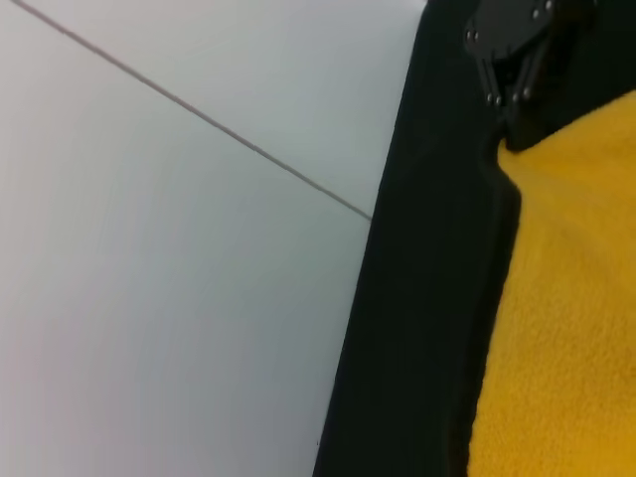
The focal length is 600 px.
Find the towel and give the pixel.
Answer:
(566, 299)

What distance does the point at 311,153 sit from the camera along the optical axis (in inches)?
22.22

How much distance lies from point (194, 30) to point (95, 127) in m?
0.130

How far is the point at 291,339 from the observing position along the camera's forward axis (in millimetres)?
500

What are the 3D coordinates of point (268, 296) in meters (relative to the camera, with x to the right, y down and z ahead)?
(-0.035, 0.046, 0.501)

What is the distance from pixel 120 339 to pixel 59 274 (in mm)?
61

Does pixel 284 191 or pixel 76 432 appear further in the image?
pixel 284 191

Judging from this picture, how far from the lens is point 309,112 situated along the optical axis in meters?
0.577

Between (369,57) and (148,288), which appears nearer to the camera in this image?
(148,288)

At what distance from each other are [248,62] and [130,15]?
108 mm

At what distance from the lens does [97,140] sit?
1.535ft

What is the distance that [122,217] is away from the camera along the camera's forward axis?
18.02 inches

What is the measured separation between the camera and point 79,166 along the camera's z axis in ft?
1.490

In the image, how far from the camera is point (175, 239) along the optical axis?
47.4 centimetres

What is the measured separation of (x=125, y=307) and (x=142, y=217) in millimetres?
72

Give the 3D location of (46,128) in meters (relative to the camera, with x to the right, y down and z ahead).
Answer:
(-0.195, -0.083, 0.450)

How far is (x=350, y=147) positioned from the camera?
1.924 ft
